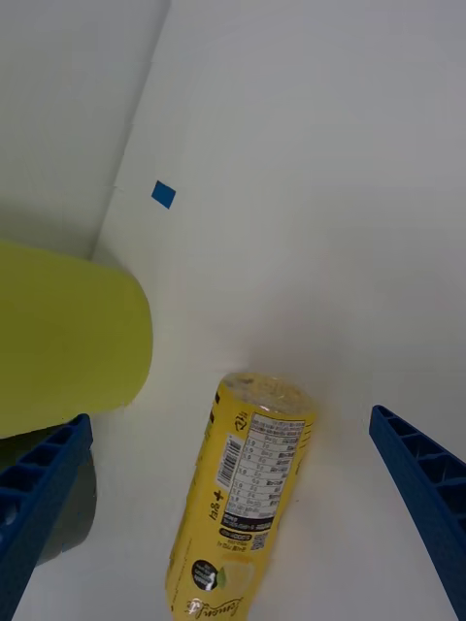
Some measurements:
- Work out which of the point at (159, 79) and the point at (298, 145) is closer to the camera.
- the point at (298, 145)
- Camera distance of the point at (308, 323)?
- 26.0 cm
- Say the depth of the point at (215, 221).
- 33.0 cm
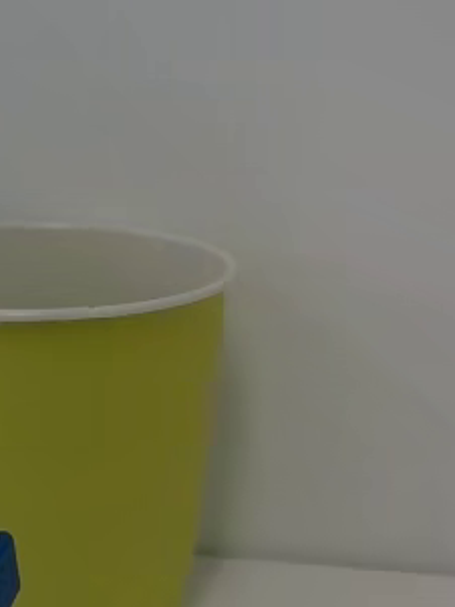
- Camera distance of the point at (55, 45)?
- 49.5 cm
- Say the depth of the point at (83, 147).
- 50.9 cm
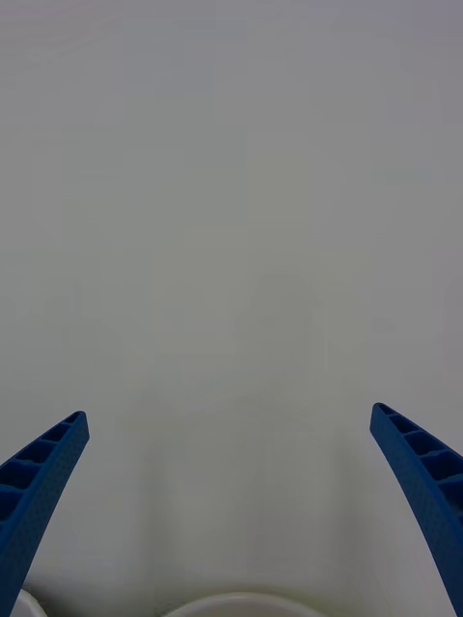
- Camera distance of the point at (125, 416)?
- 23.9 cm
- Say the depth of the point at (199, 527).
- 25.6 cm
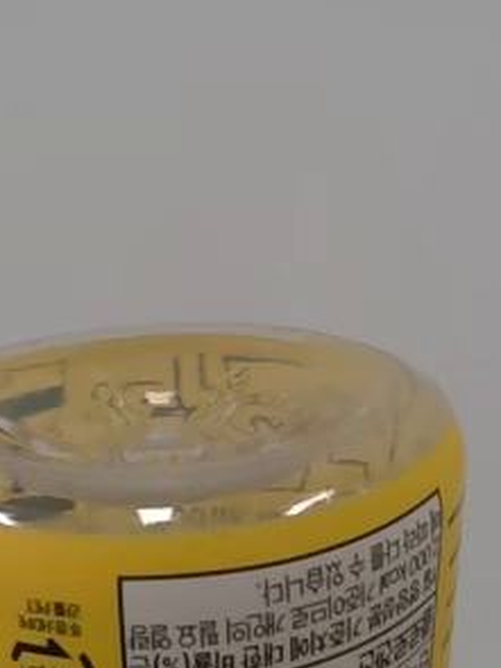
- Camera distance of the point at (499, 449)?
- 29.5 cm
- Say the depth of the point at (400, 232).
- 27.2 cm
